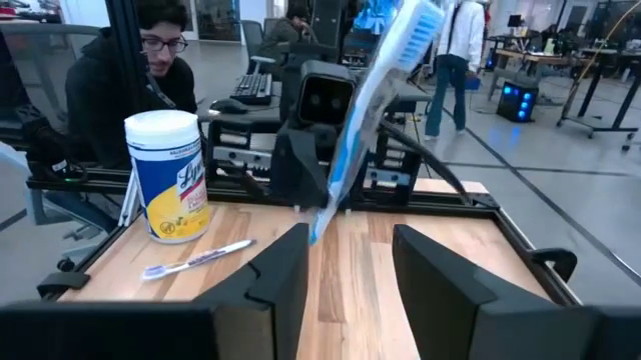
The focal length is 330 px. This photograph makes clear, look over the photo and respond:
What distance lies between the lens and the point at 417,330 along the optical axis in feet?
0.279

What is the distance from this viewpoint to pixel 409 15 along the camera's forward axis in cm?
12.1

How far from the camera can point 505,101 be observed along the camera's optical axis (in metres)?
4.558

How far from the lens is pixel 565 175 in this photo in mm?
3033

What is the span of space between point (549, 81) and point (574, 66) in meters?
0.619

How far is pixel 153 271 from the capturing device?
0.487m

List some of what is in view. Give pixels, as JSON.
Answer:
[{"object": "person", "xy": [150, 69]}]

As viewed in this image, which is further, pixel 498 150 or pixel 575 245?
pixel 498 150

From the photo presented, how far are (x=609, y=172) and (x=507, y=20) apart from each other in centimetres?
327.2

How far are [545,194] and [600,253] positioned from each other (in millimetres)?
737

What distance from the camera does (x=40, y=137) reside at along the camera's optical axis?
63.5cm

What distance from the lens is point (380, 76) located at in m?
0.138

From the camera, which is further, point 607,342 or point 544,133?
point 544,133

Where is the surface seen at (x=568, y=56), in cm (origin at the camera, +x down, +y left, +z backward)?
(-170.4, -339.7, -441.3)

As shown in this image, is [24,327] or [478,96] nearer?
[24,327]

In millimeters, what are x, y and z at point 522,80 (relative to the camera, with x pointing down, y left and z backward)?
(-1415, -2848, -4551)

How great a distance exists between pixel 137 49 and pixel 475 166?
122.96 inches

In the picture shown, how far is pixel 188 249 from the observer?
0.556m
